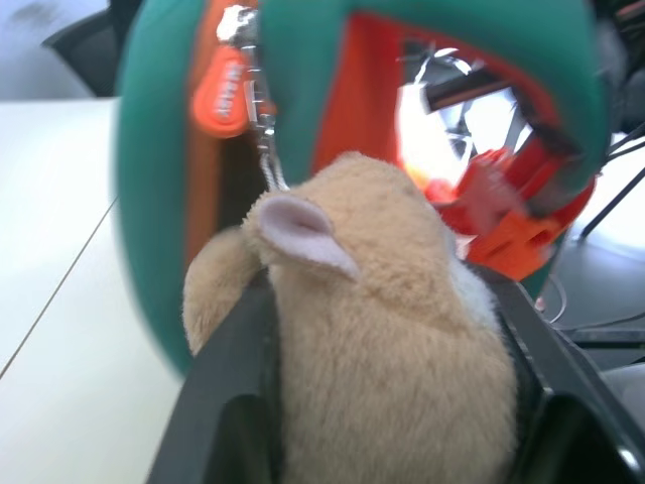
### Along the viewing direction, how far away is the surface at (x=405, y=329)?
Approximately 0.062m.

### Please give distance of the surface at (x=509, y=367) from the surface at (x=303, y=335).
Approximately 0.032m.

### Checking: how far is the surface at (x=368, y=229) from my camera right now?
Approximately 0.072m.

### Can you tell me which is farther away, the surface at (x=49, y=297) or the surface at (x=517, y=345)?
The surface at (x=49, y=297).

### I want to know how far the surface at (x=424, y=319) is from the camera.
Approximately 0.062m.

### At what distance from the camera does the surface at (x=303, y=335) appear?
Approximately 0.064m.

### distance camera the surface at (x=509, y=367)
Approximately 0.061m.

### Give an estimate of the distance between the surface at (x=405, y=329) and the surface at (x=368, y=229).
Approximately 0.020m.

